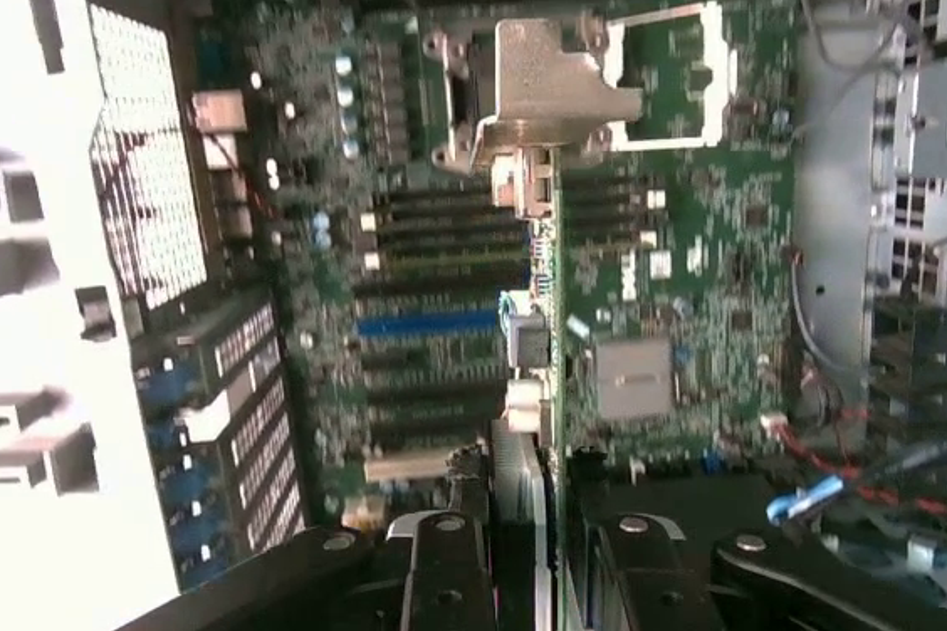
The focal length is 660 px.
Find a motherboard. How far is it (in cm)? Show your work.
Location: (430, 208)
Opposite edges: (262, 217), (791, 203)
Size in pixels = √((791 - 262)² + (217 - 203)²) = 529 px
Actual size ≈ 28.4 cm
Depth = focal length · actual size / size in pixels = 660 · 28.4 / 529 = 35.4 cm
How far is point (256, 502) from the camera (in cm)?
29.9
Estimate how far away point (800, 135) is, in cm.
33.9
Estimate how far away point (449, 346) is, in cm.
36.9
